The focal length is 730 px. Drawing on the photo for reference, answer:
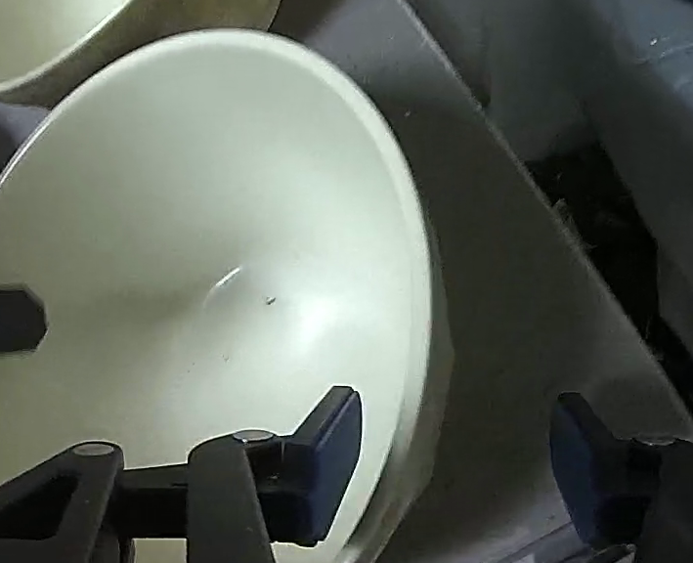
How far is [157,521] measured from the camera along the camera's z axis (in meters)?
0.09

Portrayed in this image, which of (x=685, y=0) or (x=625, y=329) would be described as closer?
(x=625, y=329)

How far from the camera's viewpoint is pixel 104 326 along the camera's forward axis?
187 millimetres

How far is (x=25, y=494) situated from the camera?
0.269 ft

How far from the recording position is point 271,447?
101 mm

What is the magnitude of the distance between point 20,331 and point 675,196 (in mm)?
435

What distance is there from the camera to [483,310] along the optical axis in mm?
185

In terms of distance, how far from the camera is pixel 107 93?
16.0 centimetres

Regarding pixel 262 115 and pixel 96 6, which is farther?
pixel 96 6

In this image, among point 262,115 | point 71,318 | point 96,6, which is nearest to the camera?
point 262,115

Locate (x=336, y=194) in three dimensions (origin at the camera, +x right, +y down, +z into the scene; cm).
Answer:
(-0.2, -1.9, 16.0)

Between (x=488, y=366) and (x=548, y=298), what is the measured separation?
0.02 m

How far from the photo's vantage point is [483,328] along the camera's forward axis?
0.18m

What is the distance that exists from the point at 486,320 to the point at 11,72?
188 millimetres

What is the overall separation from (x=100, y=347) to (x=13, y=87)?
0.08 metres

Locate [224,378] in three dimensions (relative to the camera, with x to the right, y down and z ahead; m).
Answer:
(-0.033, 0.026, 0.191)

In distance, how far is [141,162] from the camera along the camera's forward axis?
0.568 feet

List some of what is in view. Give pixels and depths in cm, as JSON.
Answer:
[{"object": "wide pale-green ceramic bowl", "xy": [201, 251], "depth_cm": 19.0}]
